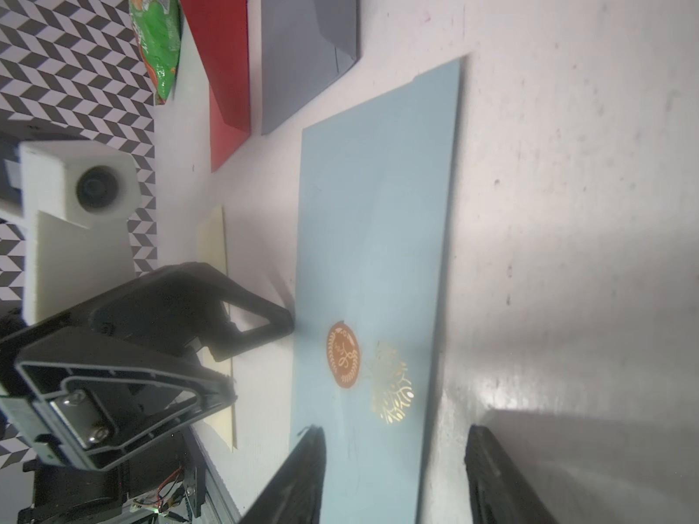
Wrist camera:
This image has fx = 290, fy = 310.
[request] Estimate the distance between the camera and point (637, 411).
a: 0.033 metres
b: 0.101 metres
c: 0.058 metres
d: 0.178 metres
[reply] c
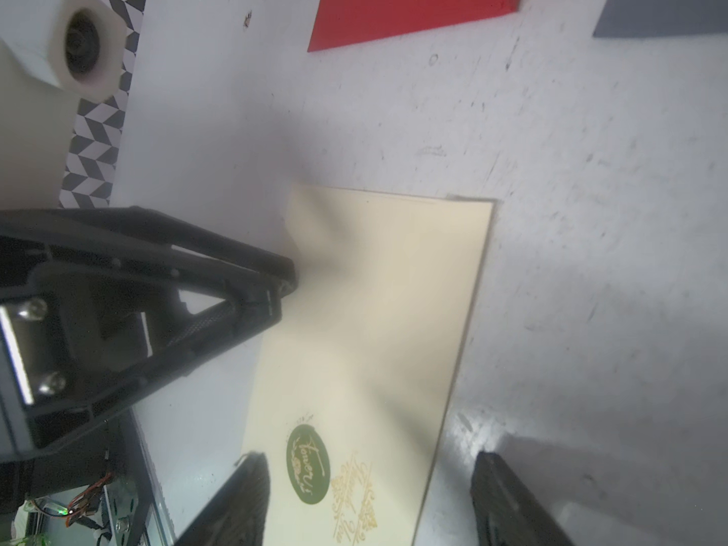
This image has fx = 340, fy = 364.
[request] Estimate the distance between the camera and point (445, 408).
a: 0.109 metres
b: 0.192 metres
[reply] a
